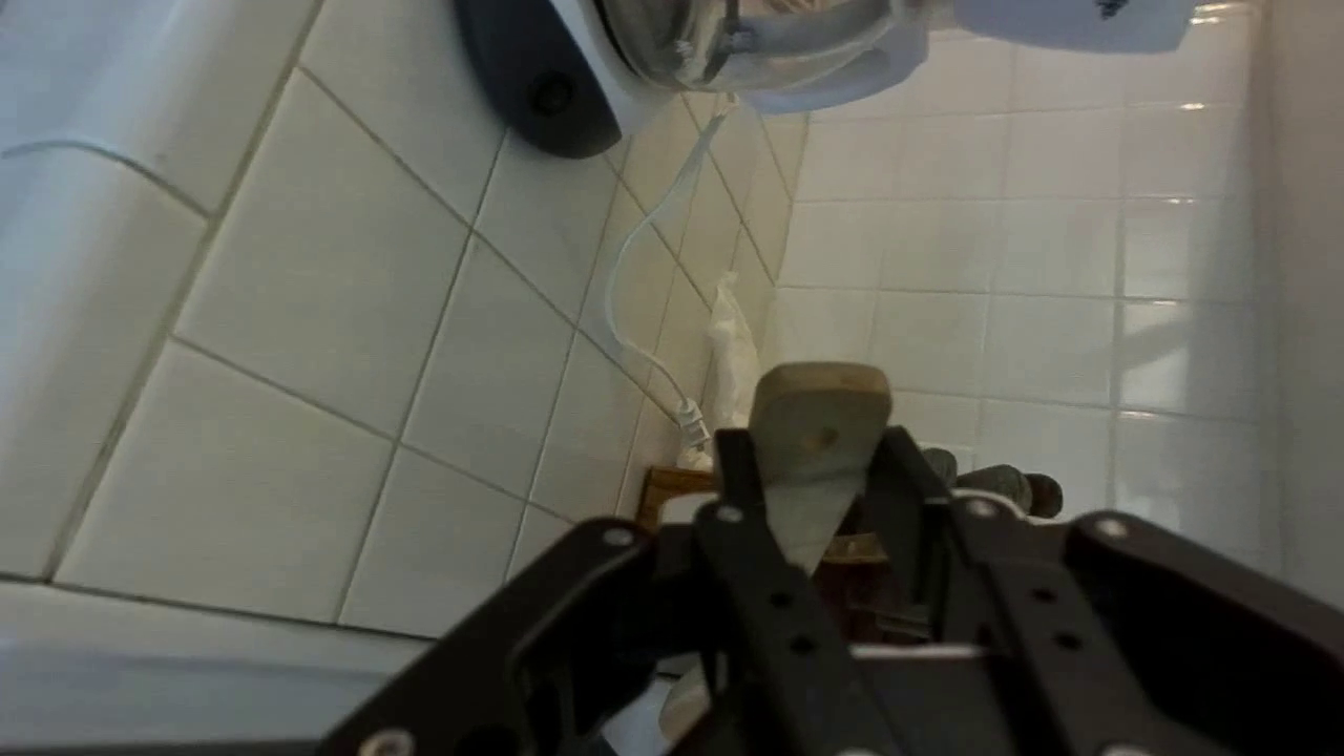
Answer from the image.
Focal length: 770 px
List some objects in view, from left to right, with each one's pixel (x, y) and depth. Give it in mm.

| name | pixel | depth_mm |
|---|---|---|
| white kitchen appliance | [573, 78] | 385 |
| white power cord | [688, 415] | 597 |
| white plastic bag | [736, 360] | 652 |

